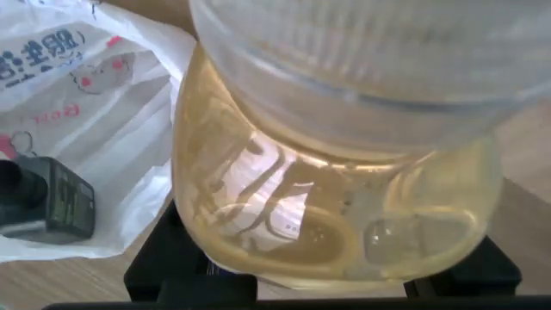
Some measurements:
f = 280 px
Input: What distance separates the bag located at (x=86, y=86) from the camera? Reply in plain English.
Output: Relative to the camera, the bag located at (x=86, y=86) sits at a depth of 357 millimeters.
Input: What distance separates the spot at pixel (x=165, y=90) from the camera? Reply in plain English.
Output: Relative to the camera, the spot at pixel (x=165, y=90) sits at a depth of 373 millimeters.
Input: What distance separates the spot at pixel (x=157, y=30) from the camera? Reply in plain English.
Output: Relative to the camera, the spot at pixel (x=157, y=30) sits at a depth of 313 millimeters.
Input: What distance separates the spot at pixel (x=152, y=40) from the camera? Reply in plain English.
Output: Relative to the camera, the spot at pixel (x=152, y=40) sits at a depth of 302 millimeters.
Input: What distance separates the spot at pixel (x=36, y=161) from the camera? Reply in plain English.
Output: Relative to the camera, the spot at pixel (x=36, y=161) sits at a depth of 232 millimeters.
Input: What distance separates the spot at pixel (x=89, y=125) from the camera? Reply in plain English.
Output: Relative to the camera, the spot at pixel (x=89, y=125) sits at a depth of 346 millimeters.
